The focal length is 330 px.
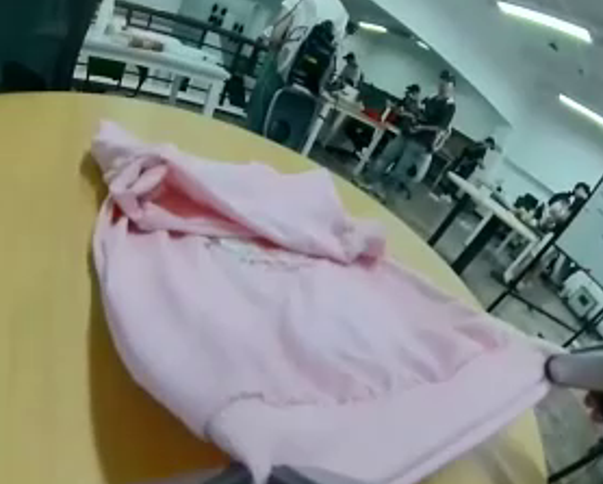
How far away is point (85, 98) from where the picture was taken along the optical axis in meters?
0.577

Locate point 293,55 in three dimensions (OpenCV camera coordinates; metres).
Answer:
(-0.023, -1.060, 1.792)

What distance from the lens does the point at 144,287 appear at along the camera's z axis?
0.715ft

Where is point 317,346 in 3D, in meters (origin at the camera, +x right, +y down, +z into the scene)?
(0.014, 0.079, 0.242)

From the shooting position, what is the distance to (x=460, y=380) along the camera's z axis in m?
0.210

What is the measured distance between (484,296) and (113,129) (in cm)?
353.3

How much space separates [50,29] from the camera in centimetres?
57.7

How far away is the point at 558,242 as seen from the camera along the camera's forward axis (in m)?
1.946

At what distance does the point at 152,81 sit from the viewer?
3.484m

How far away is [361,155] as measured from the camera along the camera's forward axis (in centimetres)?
466.5

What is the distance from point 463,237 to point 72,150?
4822mm

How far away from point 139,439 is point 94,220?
0.702 ft

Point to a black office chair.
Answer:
(1, 22)

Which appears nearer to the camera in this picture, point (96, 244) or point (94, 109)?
point (96, 244)

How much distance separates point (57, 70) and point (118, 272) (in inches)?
30.66

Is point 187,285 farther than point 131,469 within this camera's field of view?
Yes

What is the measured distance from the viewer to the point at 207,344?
0.193m

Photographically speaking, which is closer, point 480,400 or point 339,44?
point 480,400
